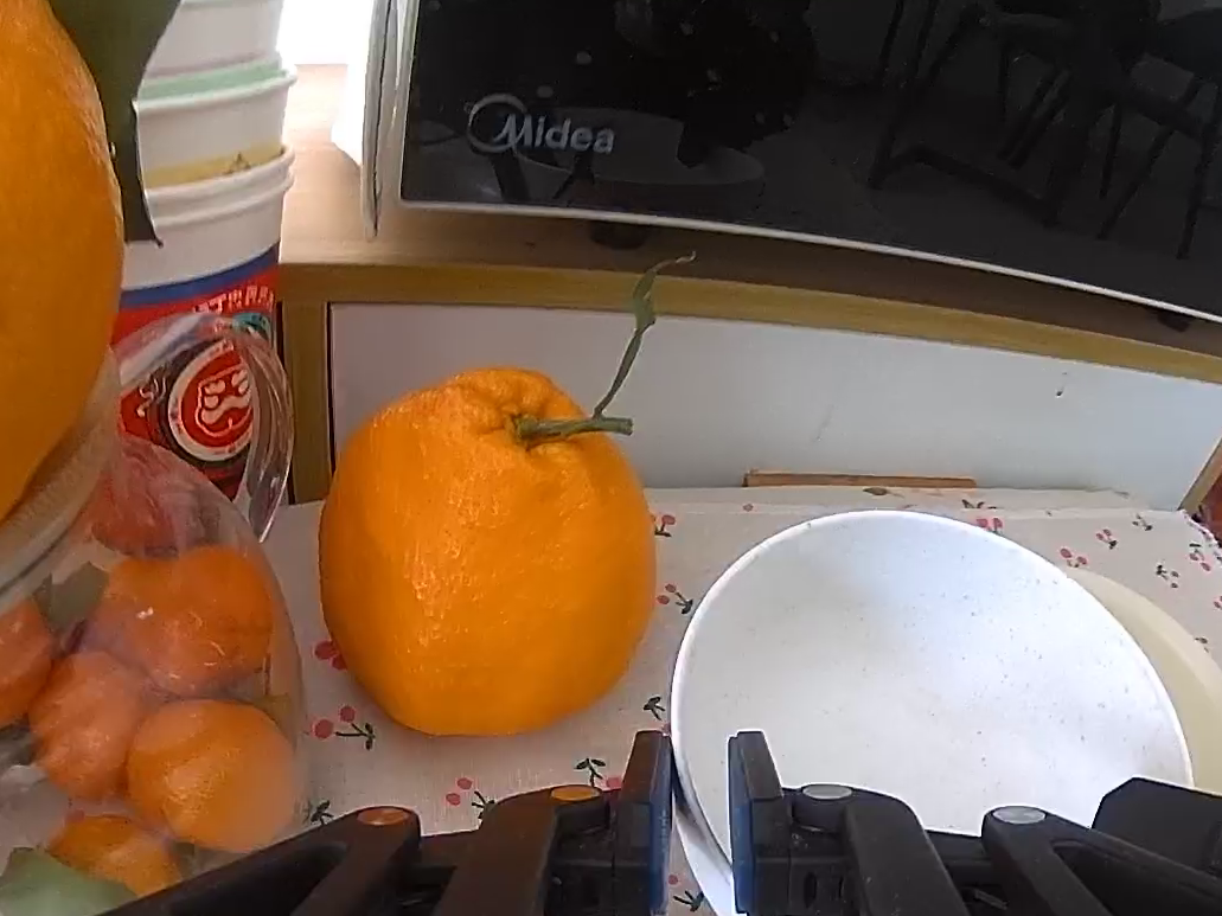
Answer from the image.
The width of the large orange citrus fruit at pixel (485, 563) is 86 millimetres.
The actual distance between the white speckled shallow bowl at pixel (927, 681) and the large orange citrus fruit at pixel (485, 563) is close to 102 millimetres.
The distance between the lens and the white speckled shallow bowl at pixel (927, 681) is 192 millimetres.
